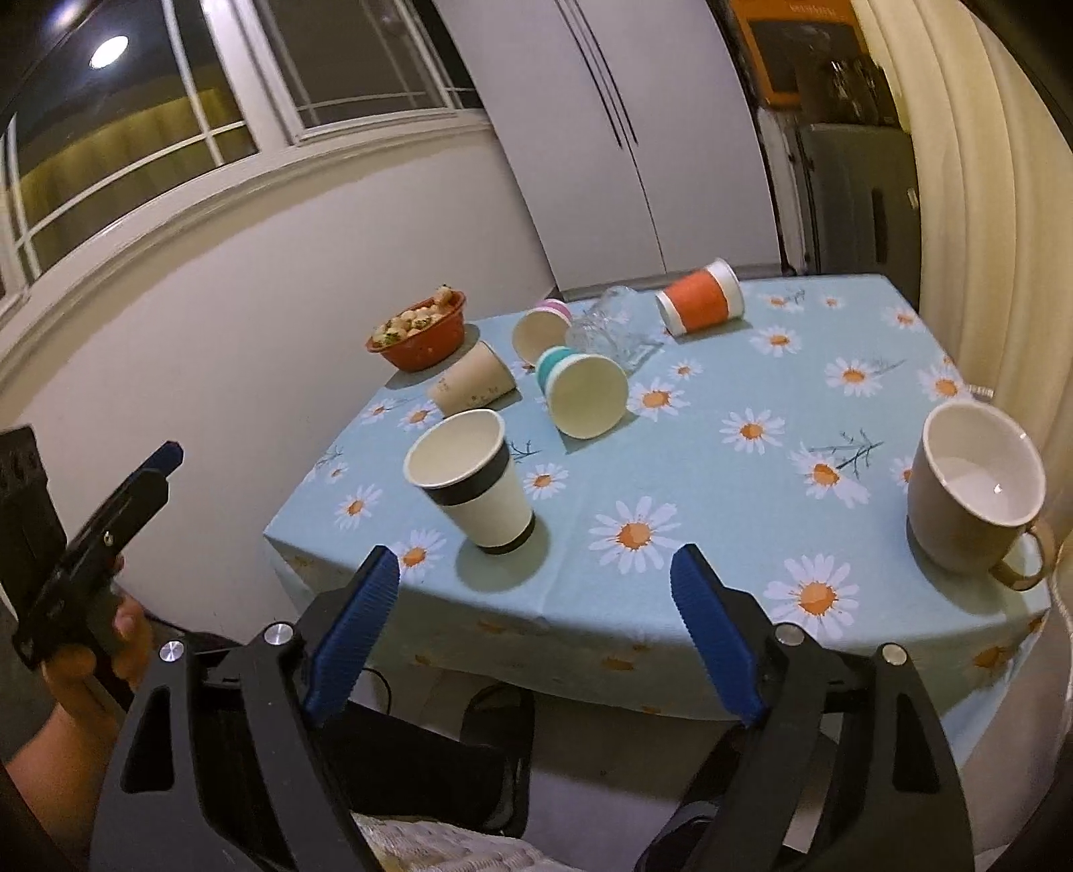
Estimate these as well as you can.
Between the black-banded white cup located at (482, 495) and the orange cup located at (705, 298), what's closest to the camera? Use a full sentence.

Of the two, the black-banded white cup located at (482, 495) and the orange cup located at (705, 298), the one nearest the camera is the black-banded white cup.

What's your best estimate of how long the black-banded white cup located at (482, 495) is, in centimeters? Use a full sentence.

The real-world length of the black-banded white cup located at (482, 495) comes to approximately 10.6 centimeters.

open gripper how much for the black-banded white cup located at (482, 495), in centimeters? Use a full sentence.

The physical width of the black-banded white cup located at (482, 495) comes out to 6.2 centimeters.

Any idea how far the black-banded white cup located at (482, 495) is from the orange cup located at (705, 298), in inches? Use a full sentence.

The actual distance between the black-banded white cup located at (482, 495) and the orange cup located at (705, 298) is close to 13.0 inches.

